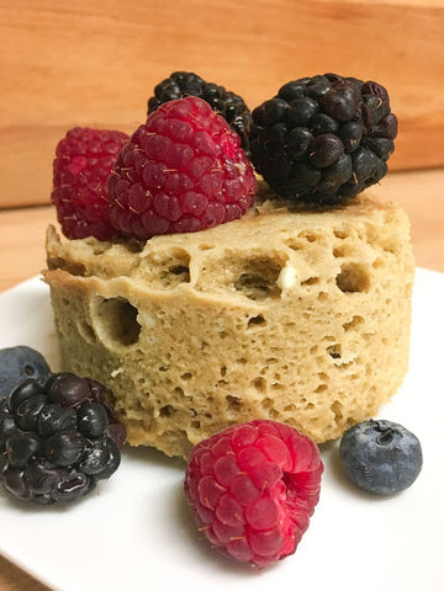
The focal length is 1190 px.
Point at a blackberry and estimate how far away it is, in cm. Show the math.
Position in the image: (323, 138)
Opposite edges: (252, 160), (395, 116)
Apparent span = sqrt((395 - 252)^2 + (160 - 116)^2) = 150 px
True span ≈ 2.9 cm
Depth = focal length * true span / apparent span = 1190 * 2.9 / 150 = 23.0 cm
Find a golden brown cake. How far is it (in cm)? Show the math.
Position in the image: (241, 320)
Opposite edges: (59, 339), (407, 305)
Apparent span = sqrt((407 - 59)^2 + (339 - 305)^2) = 350 px
True span ≈ 6.6 cm
Depth = focal length * true span / apparent span = 1190 * 6.6 / 350 = 22.4 cm
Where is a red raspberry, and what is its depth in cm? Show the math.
Position in the image: (180, 172)
Opposite edges: (111, 219), (237, 134)
Apparent span = sqrt((237 - 111)^2 + (219 - 134)^2) = 152 px
True span ≈ 2.8 cm
Depth = focal length * true span / apparent span = 1190 * 2.8 / 152 = 21.9 cm
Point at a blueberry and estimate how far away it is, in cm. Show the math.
Position in the image: (381, 456)
Opposite edges: (341, 442), (419, 469)
Apparent span = sqrt((419 - 341)^2 + (469 - 442)^2) = 83 px
True span ≈ 1.5 cm
Depth = focal length * true span / apparent span = 1190 * 1.5 / 83 = 21.5 cm
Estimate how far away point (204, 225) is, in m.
0.227
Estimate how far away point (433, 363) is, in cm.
26.1
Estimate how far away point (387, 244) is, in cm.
23.7
